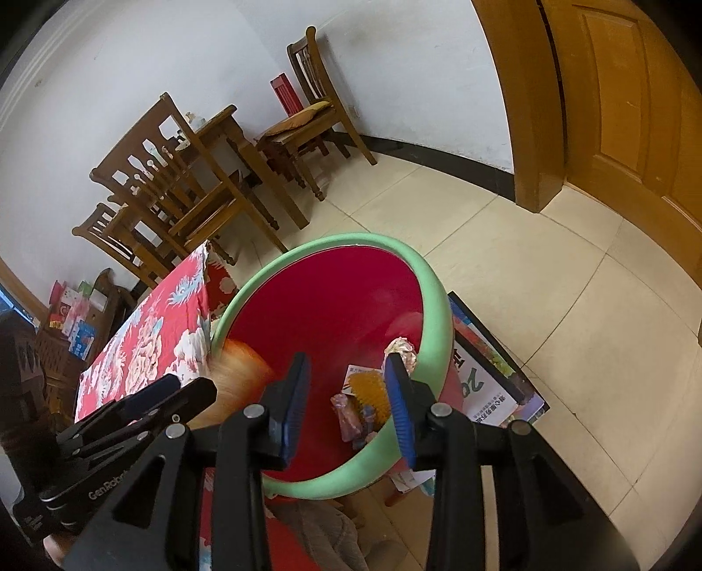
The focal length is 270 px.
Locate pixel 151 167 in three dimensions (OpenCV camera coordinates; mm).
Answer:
(-719, -448, 708)

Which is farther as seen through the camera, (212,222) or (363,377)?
(212,222)

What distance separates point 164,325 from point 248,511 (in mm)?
355

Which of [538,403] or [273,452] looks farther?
[538,403]

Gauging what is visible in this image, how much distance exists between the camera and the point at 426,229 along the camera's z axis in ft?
3.302

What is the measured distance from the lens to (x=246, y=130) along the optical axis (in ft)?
6.421

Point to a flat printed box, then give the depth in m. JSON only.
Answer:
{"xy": [496, 373], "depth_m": 0.335}

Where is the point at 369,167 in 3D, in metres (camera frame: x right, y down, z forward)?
(0.123, -0.750, 1.516)

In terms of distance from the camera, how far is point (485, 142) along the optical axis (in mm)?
808

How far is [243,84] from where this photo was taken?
1697mm

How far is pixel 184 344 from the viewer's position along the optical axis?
252mm

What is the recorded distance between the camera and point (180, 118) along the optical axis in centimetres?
65.9

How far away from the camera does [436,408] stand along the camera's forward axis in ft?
0.252

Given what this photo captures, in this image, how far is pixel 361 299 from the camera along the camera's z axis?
1.085 ft

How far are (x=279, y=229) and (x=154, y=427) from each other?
1.510 m

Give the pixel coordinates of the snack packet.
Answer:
[239, 373]

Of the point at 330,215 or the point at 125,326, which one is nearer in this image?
the point at 125,326

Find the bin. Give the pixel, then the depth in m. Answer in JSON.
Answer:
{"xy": [439, 316], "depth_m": 0.153}

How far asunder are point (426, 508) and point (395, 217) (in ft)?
3.474

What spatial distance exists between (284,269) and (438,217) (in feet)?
2.854
